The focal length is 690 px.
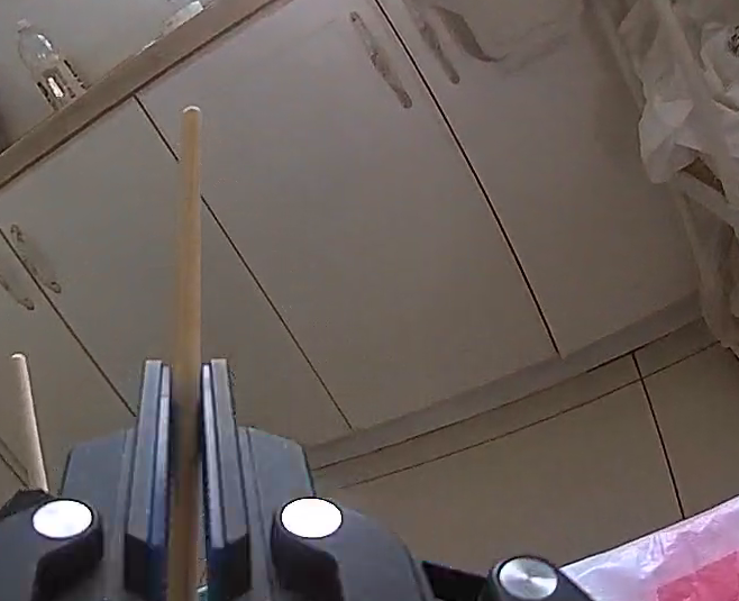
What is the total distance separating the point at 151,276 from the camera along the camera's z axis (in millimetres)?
1070

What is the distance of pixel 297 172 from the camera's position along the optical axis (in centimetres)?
96.1

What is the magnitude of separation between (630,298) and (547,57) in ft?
1.264

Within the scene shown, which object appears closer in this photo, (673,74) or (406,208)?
(673,74)

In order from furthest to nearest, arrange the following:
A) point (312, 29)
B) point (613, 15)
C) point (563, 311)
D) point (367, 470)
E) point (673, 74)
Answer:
1. point (367, 470)
2. point (563, 311)
3. point (312, 29)
4. point (613, 15)
5. point (673, 74)

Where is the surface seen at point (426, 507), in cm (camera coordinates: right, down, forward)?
(10.0, 32.0, 105.1)

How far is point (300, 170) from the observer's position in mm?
959

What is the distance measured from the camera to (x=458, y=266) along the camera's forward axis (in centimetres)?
101.3

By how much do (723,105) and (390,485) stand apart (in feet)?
2.555

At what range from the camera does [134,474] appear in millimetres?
89

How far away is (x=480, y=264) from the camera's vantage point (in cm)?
100.6

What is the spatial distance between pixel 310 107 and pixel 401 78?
0.132 m

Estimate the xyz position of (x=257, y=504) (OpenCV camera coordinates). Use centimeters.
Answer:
(-1.4, 2.7, 8.9)

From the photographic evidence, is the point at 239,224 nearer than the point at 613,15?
No

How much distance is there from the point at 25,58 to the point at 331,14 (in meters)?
0.913

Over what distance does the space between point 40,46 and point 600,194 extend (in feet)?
3.954

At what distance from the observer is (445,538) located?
979 mm

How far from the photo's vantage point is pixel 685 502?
31.36 inches

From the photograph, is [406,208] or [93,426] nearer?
[406,208]

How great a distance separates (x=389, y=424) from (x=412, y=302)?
0.802 ft

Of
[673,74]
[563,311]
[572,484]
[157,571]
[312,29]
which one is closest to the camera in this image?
[157,571]

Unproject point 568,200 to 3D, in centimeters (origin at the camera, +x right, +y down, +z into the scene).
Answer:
(28.5, -13.0, 94.0)

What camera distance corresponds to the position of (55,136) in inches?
37.83
